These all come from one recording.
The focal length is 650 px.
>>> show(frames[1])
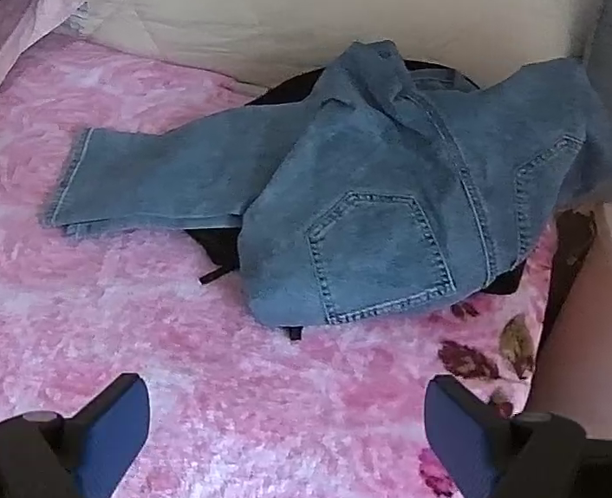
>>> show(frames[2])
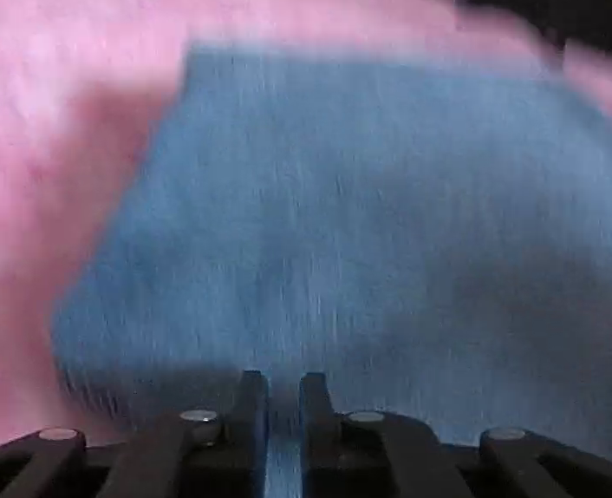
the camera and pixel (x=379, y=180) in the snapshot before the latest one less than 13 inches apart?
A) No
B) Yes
A) No
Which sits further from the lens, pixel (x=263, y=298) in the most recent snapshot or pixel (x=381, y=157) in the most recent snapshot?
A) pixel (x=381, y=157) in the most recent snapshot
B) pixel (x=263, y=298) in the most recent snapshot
A) pixel (x=381, y=157) in the most recent snapshot
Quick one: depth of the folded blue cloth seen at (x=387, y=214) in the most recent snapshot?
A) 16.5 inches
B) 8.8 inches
B) 8.8 inches
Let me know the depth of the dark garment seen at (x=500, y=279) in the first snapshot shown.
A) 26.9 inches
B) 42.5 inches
A) 26.9 inches
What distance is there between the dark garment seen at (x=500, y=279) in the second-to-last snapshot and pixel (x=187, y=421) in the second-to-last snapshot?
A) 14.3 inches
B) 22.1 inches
A) 14.3 inches
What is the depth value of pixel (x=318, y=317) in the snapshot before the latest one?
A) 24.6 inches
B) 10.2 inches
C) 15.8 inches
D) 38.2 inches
A) 24.6 inches
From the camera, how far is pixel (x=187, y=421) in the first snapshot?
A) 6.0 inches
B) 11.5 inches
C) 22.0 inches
C) 22.0 inches
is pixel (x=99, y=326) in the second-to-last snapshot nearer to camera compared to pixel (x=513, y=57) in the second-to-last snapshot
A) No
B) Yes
B) Yes
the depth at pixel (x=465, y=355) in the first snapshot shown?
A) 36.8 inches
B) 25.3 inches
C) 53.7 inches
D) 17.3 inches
B) 25.3 inches
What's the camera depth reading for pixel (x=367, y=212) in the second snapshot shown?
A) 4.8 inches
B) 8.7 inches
B) 8.7 inches
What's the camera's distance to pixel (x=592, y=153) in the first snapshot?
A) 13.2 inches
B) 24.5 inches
B) 24.5 inches
